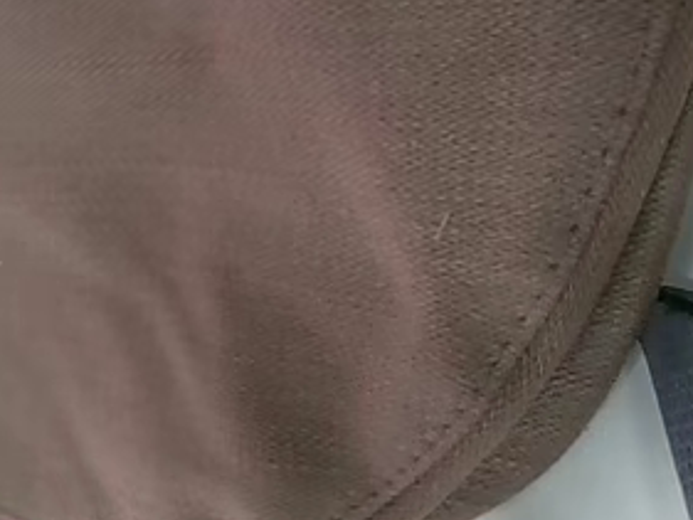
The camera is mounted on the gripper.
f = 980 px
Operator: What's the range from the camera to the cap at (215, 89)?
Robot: roughly 0.106 meters
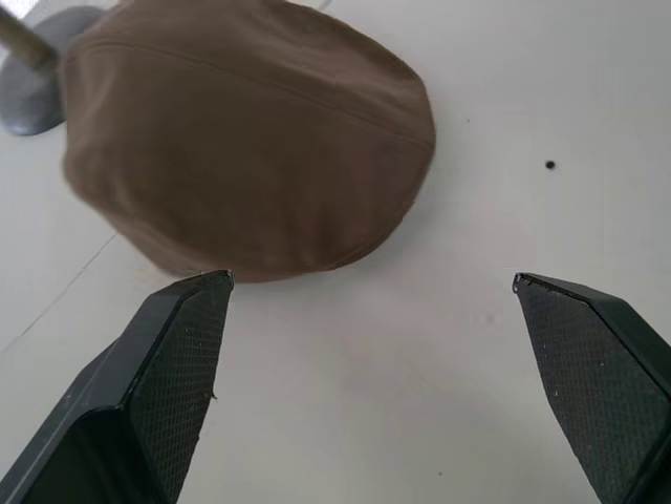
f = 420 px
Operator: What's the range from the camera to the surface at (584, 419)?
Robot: roughly 0.076 meters
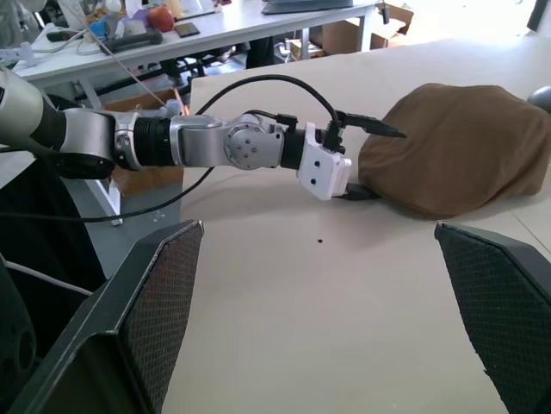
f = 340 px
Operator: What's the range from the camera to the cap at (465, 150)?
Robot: roughly 0.385 meters
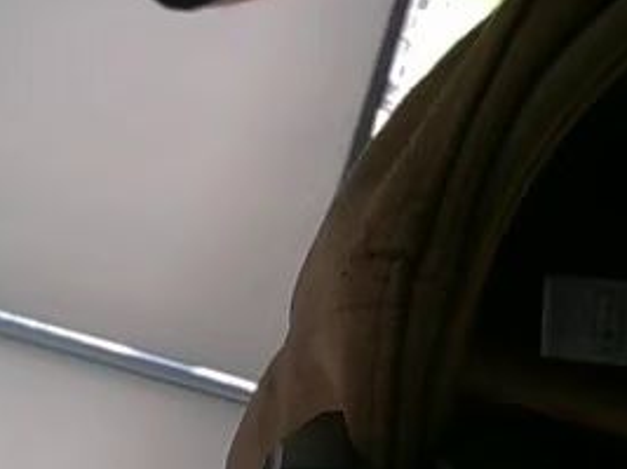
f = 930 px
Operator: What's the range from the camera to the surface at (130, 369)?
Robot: roughly 0.943 meters
